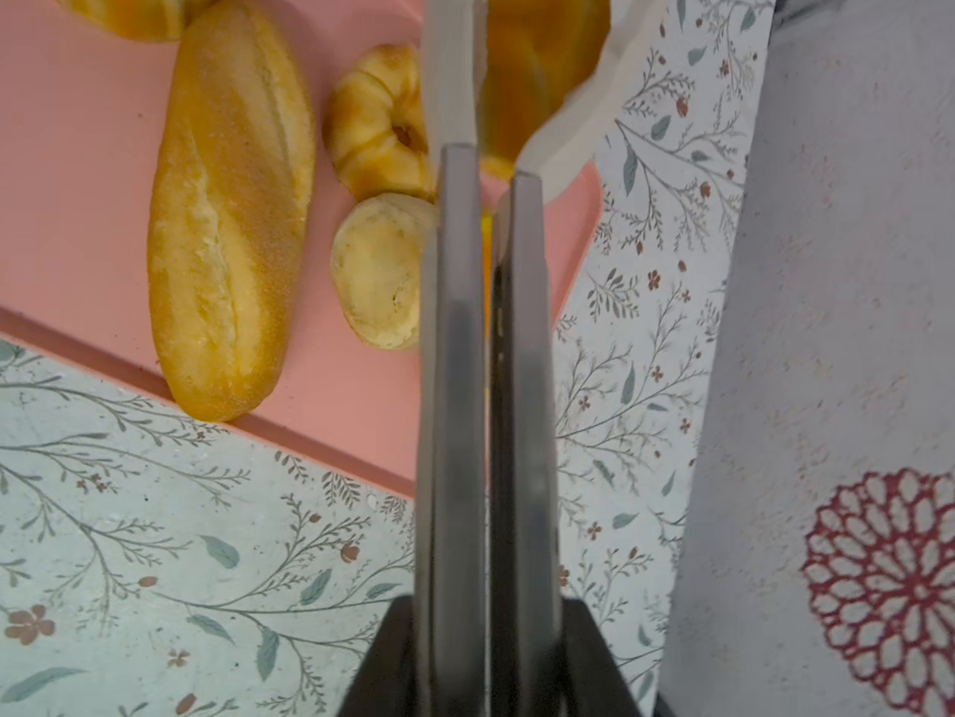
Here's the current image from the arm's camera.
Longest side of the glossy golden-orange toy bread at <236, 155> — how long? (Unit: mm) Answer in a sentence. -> The real-world length of the glossy golden-orange toy bread at <236, 155> comes to approximately 193 mm.
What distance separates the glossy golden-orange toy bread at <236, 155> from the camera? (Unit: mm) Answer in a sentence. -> The estimated depth of the glossy golden-orange toy bread at <236, 155> from the camera is 232 mm.
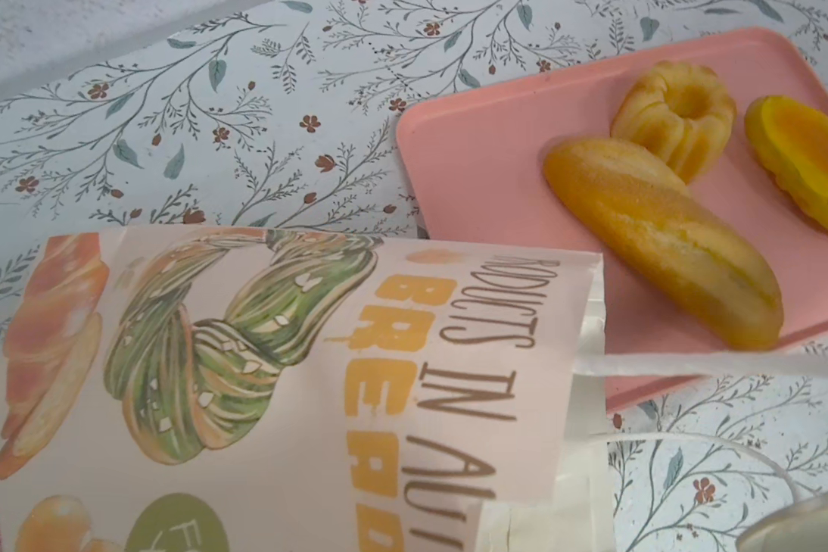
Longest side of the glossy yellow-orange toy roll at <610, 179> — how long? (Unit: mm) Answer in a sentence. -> The real-world length of the glossy yellow-orange toy roll at <610, 179> comes to approximately 190 mm.
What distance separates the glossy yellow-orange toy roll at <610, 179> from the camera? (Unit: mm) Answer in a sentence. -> The estimated depth of the glossy yellow-orange toy roll at <610, 179> from the camera is 356 mm.
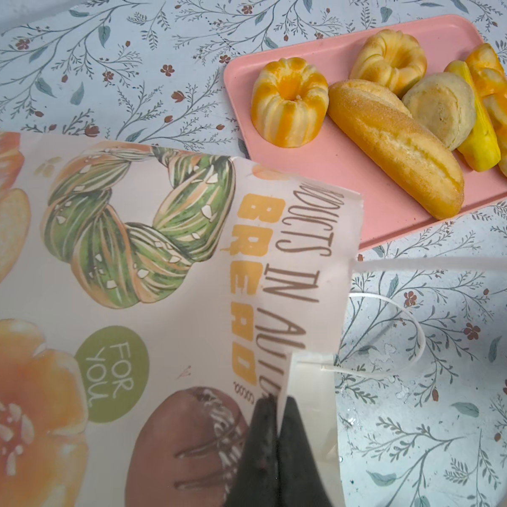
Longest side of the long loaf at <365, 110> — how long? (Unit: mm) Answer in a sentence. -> The real-world length of the long loaf at <365, 110> comes to approximately 190 mm.
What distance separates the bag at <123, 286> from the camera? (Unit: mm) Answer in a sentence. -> The estimated depth of the bag at <123, 286> from the camera is 138 mm.
